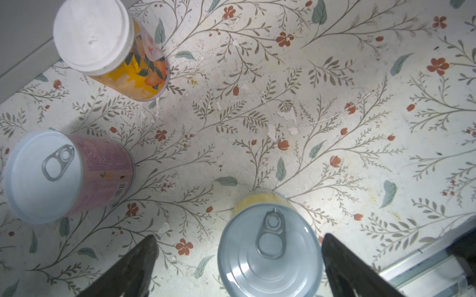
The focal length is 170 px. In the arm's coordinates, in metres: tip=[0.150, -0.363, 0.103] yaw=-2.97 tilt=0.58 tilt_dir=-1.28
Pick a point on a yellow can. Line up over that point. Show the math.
Yellow can: pixel (269, 254)
Where the gripper would land: (240, 226)
Error right in the image ≈ 0.021 m
Error up in the image ≈ -0.019 m
Image right, in the arm's axes = (cos(yaw), sin(yaw)) = (cos(-2.97), sin(-2.97)) = (-0.985, -0.171)
Image up, in the arm's axes = (-sin(yaw), cos(yaw)) = (0.171, -0.985)
Move = error right · image right + error up · image up = 0.021 · (-0.985, -0.171) + (-0.019) · (0.171, -0.985) = (-0.024, 0.015) m
Target = tip + move = (0.150, -0.363) + (-0.024, 0.015) = (0.126, -0.348) m
Distance to move = √((-0.024)² + 0.015²) = 0.028 m
Lined up before the move (within 0.02 m)? 0.028 ≥ 0.02, so no
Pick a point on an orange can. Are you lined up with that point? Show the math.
Orange can: pixel (103, 44)
Where the gripper would land: (240, 226)
Error right in the image ≈ -0.108 m
Error up in the image ≈ 0.132 m
Image right, in the arm's axes = (cos(yaw), sin(yaw)) = (cos(-2.97), sin(-2.97)) = (-0.985, -0.171)
Image up, in the arm's axes = (-sin(yaw), cos(yaw)) = (0.171, -0.985)
Move = error right · image right + error up · image up = -0.108 · (-0.985, -0.171) + 0.132 · (0.171, -0.985) = (0.129, -0.112) m
Target = tip + move = (0.150, -0.363) + (0.129, -0.112) = (0.279, -0.475) m
Distance to move = √(0.129² + (-0.112)²) = 0.171 m
Lined up (within 0.02 m)? 0.171 ≥ 0.02, so no
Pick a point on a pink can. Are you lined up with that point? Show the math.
Pink can: pixel (64, 174)
Where the gripper would land: (240, 226)
Error right in the image ≈ -0.149 m
Error up in the image ≈ 0.036 m
Image right, in the arm's axes = (cos(yaw), sin(yaw)) = (cos(-2.97), sin(-2.97)) = (-0.985, -0.171)
Image up, in the arm's axes = (-sin(yaw), cos(yaw)) = (0.171, -0.985)
Move = error right · image right + error up · image up = -0.149 · (-0.985, -0.171) + 0.036 · (0.171, -0.985) = (0.153, -0.010) m
Target = tip + move = (0.150, -0.363) + (0.153, -0.010) = (0.303, -0.373) m
Distance to move = √(0.153² + (-0.010)²) = 0.153 m
Lined up (within 0.02 m)? 0.153 ≥ 0.02, so no
